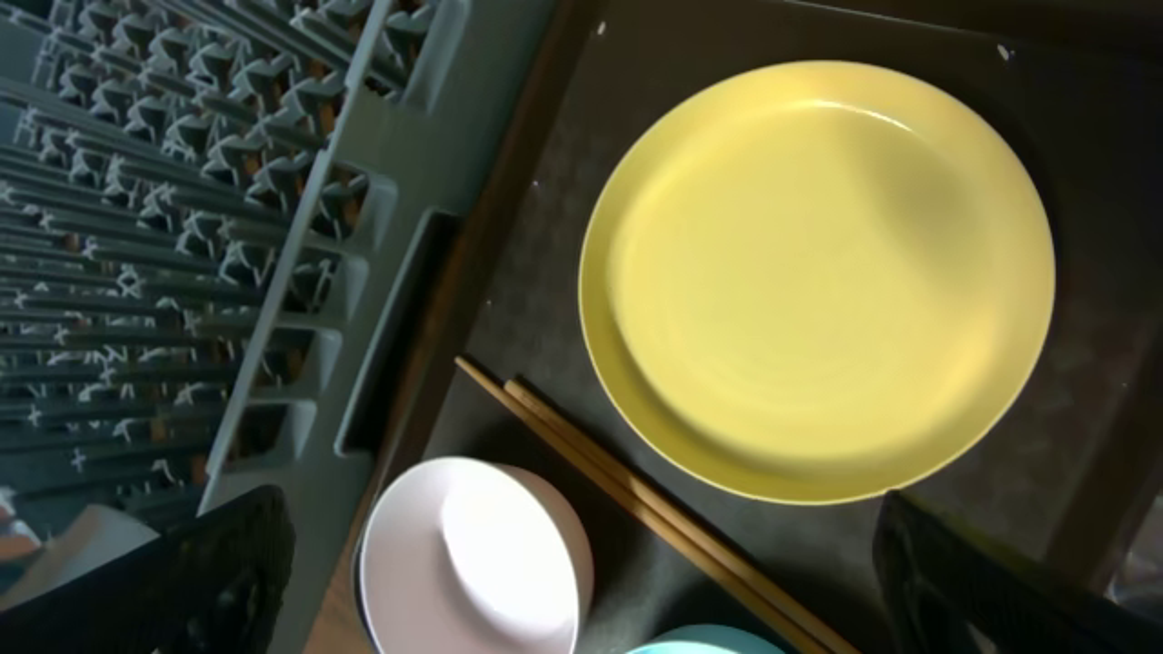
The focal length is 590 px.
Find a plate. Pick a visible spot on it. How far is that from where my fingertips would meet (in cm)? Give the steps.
Where the fingertips would meet: at (574, 540), depth ≈ 9.5 cm
Plate: at (820, 273), depth ≈ 25.8 cm
Ahead = object depth − fingertip depth = 25.8 − 9.5 = 16.3 cm
Right of the fingertips ≈ 10.7 cm
Down from the fingertips ≈ -5.7 cm
Total distance = √(ahead² + right² + down²) = √(16.3² + 10.7² + (-5.7)²) = 20.3 cm
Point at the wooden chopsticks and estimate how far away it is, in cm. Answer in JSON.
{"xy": [618, 482], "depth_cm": 28.9}
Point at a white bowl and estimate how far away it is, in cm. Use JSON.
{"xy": [477, 556], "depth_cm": 31.8}
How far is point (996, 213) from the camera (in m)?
0.227
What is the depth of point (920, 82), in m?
0.234
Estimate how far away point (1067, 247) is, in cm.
22.5
